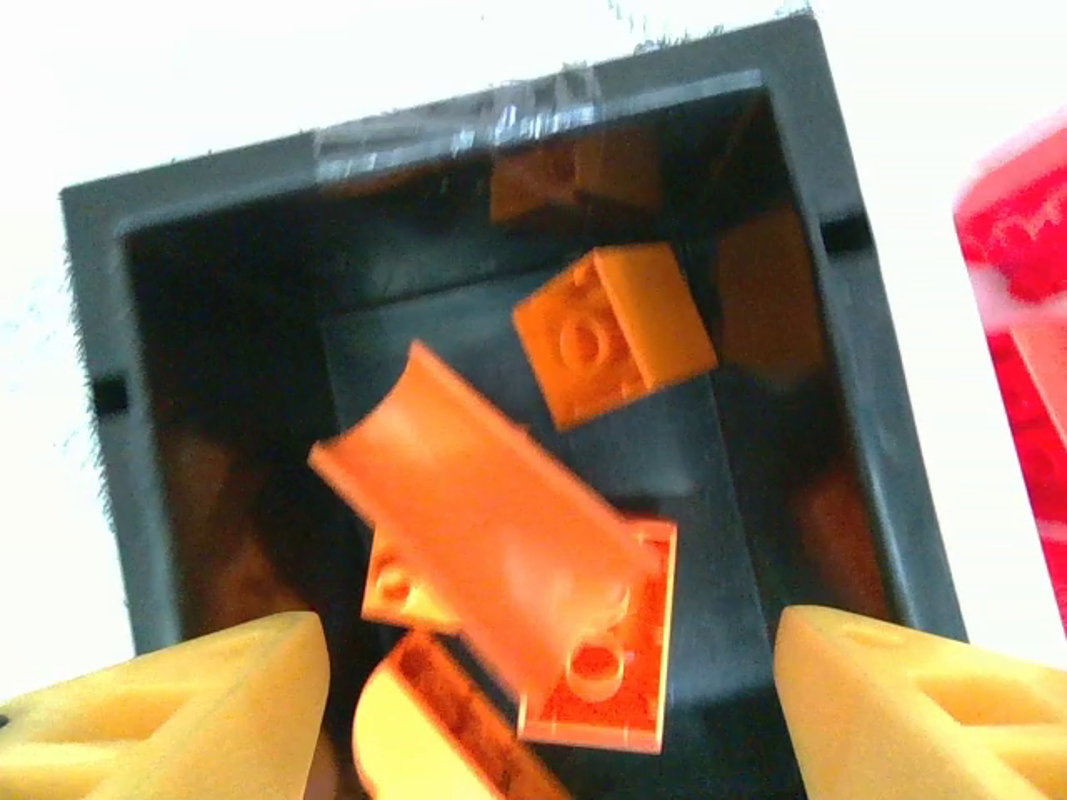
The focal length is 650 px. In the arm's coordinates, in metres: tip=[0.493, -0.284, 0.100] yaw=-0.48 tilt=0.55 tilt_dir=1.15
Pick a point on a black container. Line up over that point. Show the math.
Black container: pixel (257, 290)
Spot straight below the gripper: (556, 601)
Offset right in the image ~ -0.062 m
Offset up in the image ~ 0.063 m
Image right, in the arm's axes = (cos(yaw), sin(yaw)) = (cos(-0.48), sin(-0.48)) = (0.887, -0.462)
Image up, in the arm's axes = (-sin(yaw), cos(yaw)) = (0.462, 0.887)
Move = offset right * image right + offset up * image up = -0.062 * (0.887, -0.462) + 0.063 * (0.462, 0.887) = (-0.026, 0.085) m
Goal = tip + move = (0.493, -0.284) + (-0.026, 0.085) = (0.467, -0.199) m
Distance to move = sqrt((-0.026)**2 + 0.085**2) = 0.089 m
Lined up to begin with (within 0.02 m)? 0.089 >= 0.02, so no
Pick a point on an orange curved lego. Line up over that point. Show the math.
Orange curved lego: pixel (409, 484)
Spot straight below the gripper: (556, 601)
Offset right in the image ~ -0.029 m
Offset up in the image ~ 0.022 m
Image right, in the arm's axes = (cos(yaw), sin(yaw)) = (cos(-0.48), sin(-0.48)) = (0.887, -0.462)
Image up, in the arm's axes = (-sin(yaw), cos(yaw)) = (0.462, 0.887)
Move = offset right * image right + offset up * image up = -0.029 * (0.887, -0.462) + 0.022 * (0.462, 0.887) = (-0.016, 0.033) m
Goal = tip + move = (0.493, -0.284) + (-0.016, 0.033) = (0.477, -0.251) m
Distance to move = sqrt((-0.016)**2 + 0.033**2) = 0.037 m
Lined up to begin with (within 0.02 m)? 0.037 >= 0.02, so no
